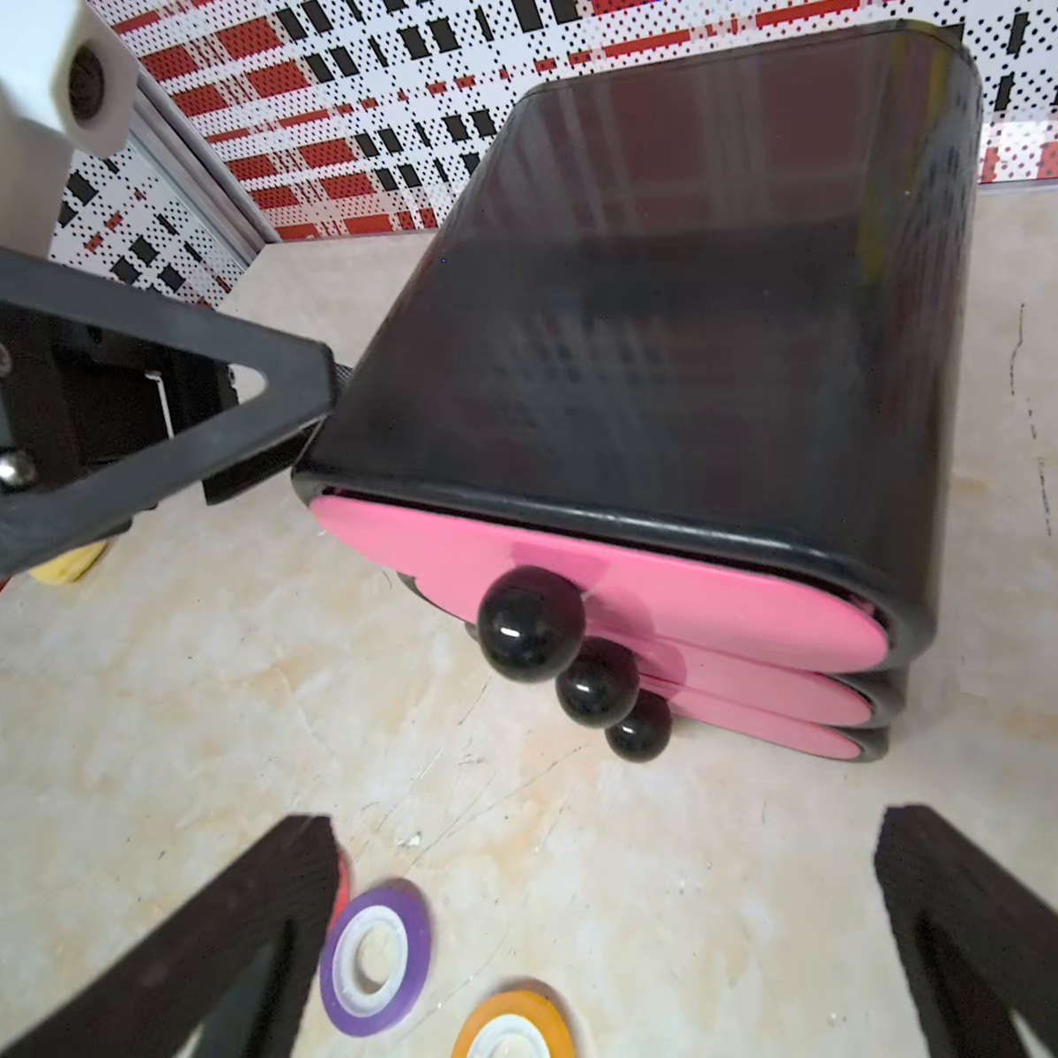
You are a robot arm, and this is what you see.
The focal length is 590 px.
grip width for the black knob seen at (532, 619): 2.8 centimeters
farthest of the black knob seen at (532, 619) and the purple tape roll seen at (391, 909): the purple tape roll
